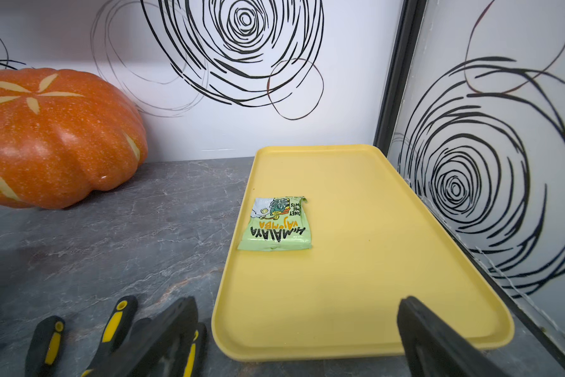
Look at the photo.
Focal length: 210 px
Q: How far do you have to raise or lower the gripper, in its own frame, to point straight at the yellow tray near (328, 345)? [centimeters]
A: 10.6 centimetres down
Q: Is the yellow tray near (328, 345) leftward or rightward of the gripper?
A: right
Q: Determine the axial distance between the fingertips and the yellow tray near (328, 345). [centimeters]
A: 4.3 centimetres
